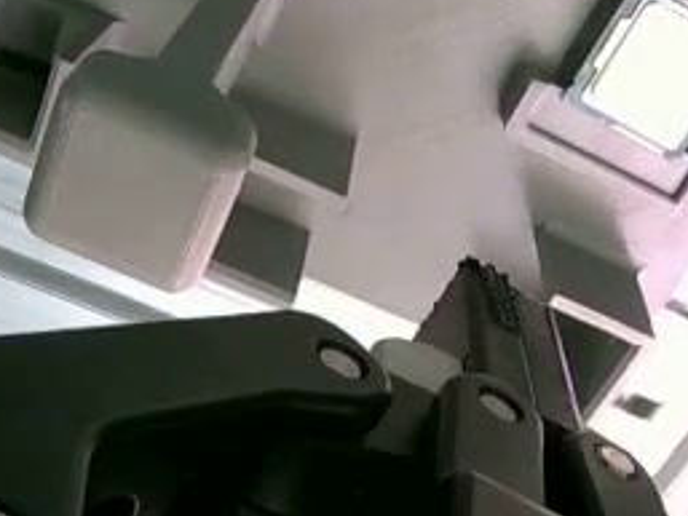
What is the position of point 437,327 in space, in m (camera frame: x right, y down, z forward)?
(0.014, 0.011, 0.163)

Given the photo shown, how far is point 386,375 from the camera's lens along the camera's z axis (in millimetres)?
125

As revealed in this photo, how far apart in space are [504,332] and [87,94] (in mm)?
70

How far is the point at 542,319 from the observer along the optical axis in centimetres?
16.6

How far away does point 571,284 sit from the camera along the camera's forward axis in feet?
0.964

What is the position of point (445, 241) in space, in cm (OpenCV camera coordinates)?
(3.1, -0.4, 32.3)

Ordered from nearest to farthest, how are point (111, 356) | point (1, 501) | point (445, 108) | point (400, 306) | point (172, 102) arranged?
point (1, 501)
point (111, 356)
point (172, 102)
point (445, 108)
point (400, 306)

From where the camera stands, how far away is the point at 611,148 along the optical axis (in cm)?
29.5

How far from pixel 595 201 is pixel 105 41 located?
143mm

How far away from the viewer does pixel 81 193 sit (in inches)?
6.51

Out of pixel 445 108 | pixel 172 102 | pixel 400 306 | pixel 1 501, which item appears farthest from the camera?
pixel 400 306

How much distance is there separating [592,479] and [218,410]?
0.159 ft

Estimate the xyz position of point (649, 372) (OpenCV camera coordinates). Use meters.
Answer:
(0.102, 0.038, 0.346)

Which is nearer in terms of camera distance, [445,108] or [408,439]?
[408,439]

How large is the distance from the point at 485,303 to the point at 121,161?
59 mm

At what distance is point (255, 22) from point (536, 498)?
6.01 inches

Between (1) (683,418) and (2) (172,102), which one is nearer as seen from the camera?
(2) (172,102)

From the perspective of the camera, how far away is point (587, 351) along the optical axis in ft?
1.016

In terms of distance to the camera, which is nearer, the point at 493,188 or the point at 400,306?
the point at 493,188

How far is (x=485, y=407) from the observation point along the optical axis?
0.125 metres

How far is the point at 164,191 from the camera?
164 mm

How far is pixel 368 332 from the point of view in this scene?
0.344 meters

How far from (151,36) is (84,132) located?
5.77 inches
